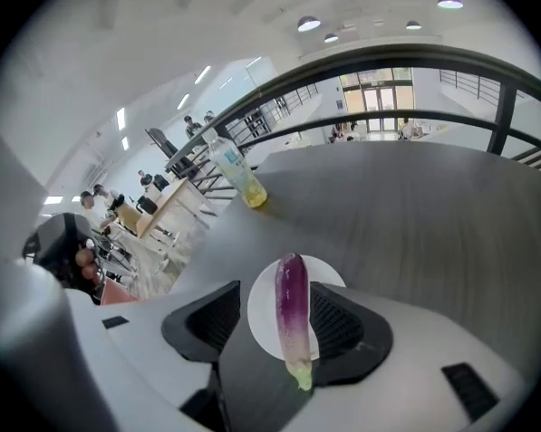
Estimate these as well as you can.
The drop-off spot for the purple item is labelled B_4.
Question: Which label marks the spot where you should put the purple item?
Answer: B_4

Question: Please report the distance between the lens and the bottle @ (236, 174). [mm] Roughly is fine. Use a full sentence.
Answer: The bottle @ (236, 174) appears at a camera distance of 295 mm.

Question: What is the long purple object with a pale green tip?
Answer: It looks like an eggplant.

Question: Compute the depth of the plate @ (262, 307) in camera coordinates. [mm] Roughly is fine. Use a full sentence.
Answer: Along the camera's viewing axis, the plate @ (262, 307) is 183 mm out.

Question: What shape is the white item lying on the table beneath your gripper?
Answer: Round, like a disc.

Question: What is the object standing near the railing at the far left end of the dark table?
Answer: It is a clear bottle with some yellowish liquid in it.

